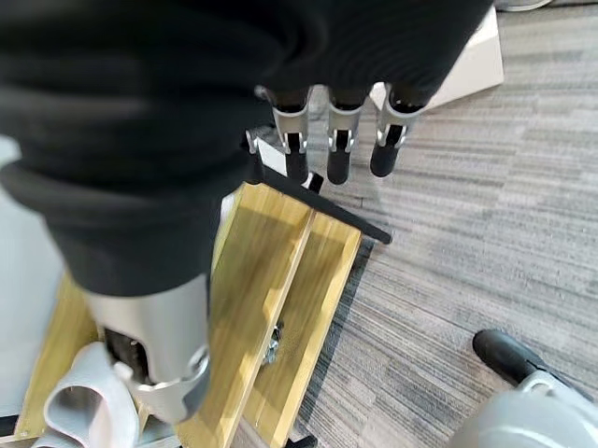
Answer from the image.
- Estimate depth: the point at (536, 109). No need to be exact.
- 57 centimetres
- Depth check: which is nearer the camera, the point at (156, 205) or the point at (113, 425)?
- The point at (156, 205)
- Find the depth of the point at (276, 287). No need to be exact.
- 49 centimetres
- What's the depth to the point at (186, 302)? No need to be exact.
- 6 centimetres
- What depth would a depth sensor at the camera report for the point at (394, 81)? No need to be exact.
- 7 centimetres
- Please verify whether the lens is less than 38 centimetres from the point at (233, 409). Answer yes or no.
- No
